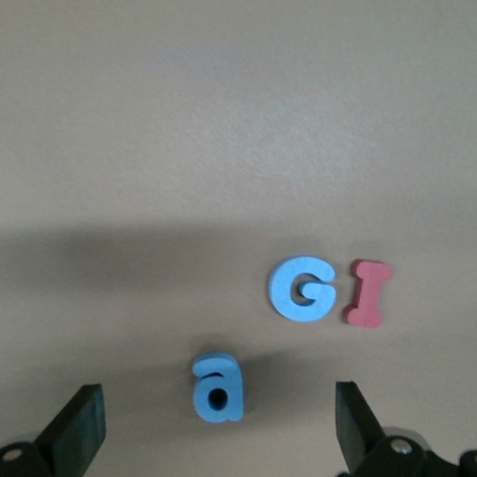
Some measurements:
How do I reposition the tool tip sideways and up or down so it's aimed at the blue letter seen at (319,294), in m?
Right 0.046 m, up 0.034 m
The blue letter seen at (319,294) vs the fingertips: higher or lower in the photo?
Higher
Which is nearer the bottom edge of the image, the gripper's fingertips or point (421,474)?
Point (421,474)
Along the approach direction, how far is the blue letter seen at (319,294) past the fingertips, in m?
0.025 m
